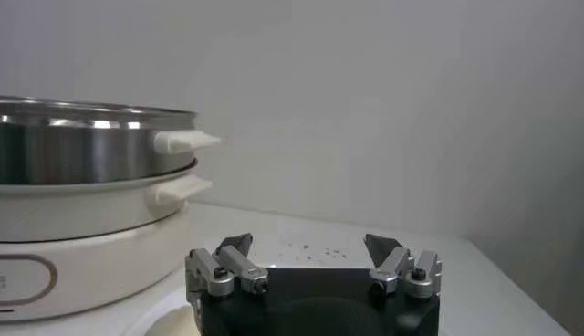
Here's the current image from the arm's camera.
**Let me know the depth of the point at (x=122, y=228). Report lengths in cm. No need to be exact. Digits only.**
33

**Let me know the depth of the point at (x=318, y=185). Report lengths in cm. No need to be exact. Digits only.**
67

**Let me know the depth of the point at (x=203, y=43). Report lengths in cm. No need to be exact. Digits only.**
65

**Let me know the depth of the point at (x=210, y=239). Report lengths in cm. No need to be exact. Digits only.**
54

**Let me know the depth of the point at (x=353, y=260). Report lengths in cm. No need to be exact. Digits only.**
51

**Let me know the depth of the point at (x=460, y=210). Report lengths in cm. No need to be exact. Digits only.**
63

